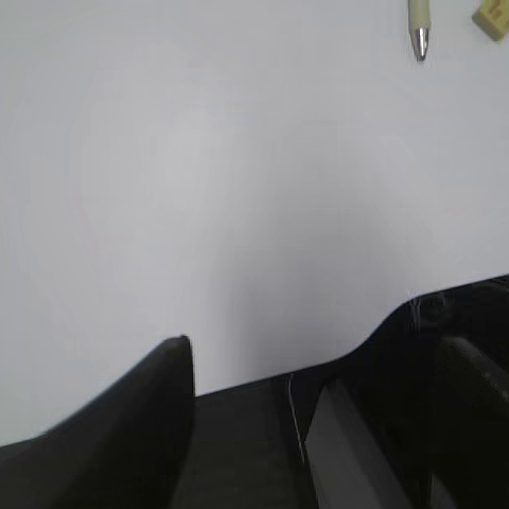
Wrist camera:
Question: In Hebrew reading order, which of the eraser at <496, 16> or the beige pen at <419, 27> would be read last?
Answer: the beige pen

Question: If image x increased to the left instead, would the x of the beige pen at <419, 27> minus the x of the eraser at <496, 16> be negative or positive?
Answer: positive

